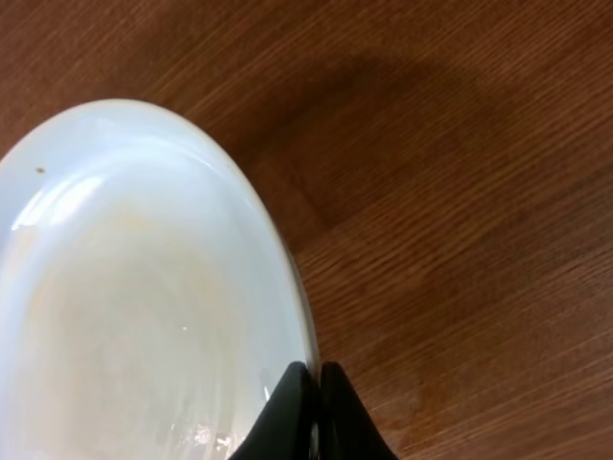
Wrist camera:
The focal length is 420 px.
The spot at [299, 76] and the spot at [581, 188]: which of them is farther from the lens?
=> the spot at [299, 76]
Could you tell me how far apart the spot at [581, 188] and the spot at [445, 119] really are? Give it in mm.
=> 70 millimetres
Give me the depth of the spot at [445, 119]. Give it in mm.
=> 201 millimetres
What's the range from the camera to the spot at [459, 64]? Give it in mm.
=> 199 millimetres
What's the straight distance from the spot at [479, 134] over to the spot at [299, 76]? Give it in mm.
=> 96 millimetres
What distance is the spot at [276, 194] from the camera at? Give it in mm.
=> 224 millimetres
How far into the scene is the spot at [325, 165], counting from the camera? Give it in mm.
=> 216 millimetres
